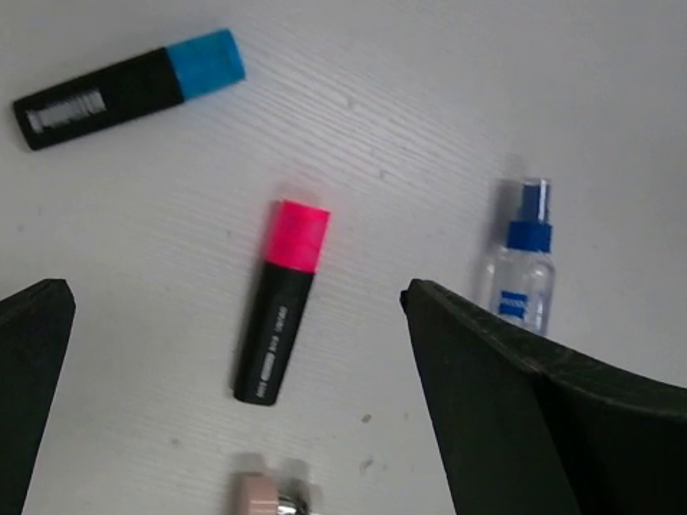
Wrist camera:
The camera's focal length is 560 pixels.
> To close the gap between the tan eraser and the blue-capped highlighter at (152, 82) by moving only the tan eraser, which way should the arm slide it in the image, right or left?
left
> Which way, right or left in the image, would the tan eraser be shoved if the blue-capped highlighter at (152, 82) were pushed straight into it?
right
